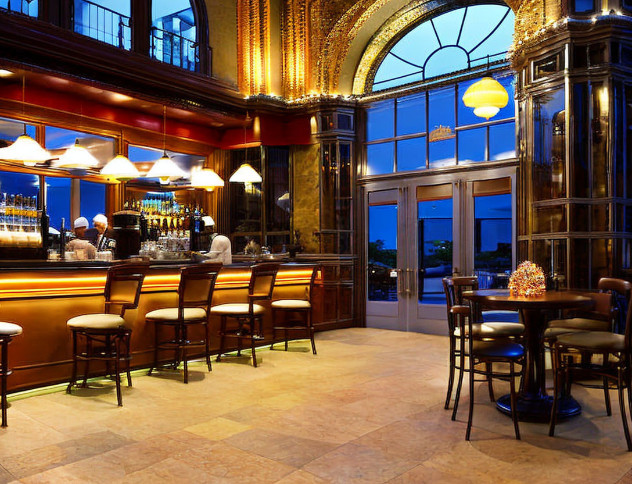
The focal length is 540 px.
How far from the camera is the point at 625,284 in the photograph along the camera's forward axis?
153 inches

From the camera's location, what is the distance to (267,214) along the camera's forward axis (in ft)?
30.7

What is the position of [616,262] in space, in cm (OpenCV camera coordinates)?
(318, 21, 568)

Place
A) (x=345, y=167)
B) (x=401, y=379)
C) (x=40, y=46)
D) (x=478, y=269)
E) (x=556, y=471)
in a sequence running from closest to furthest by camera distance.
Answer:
(x=556, y=471) → (x=401, y=379) → (x=40, y=46) → (x=478, y=269) → (x=345, y=167)

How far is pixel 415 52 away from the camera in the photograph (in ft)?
29.0

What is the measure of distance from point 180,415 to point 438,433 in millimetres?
1984

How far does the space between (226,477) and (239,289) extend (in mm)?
3857

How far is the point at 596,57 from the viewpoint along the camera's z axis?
5.75m

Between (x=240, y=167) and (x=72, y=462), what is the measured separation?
5.20 meters

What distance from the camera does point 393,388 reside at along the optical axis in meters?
5.04

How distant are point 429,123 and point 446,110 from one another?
33 centimetres

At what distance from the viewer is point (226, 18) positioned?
9164mm

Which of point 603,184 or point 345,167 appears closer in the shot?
point 603,184

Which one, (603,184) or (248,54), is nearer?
(603,184)

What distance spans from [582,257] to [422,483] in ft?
12.5

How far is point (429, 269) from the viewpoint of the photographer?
8.41 metres

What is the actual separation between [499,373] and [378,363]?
241cm

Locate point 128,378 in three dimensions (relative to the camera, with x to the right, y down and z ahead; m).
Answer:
(-1.77, 1.28, 5.06)

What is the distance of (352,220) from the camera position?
30.0 feet

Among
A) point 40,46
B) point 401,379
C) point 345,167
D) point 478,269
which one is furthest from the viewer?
point 345,167

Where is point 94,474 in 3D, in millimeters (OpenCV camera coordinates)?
(-1276, 1339, 3096)

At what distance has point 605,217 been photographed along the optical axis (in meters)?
5.72
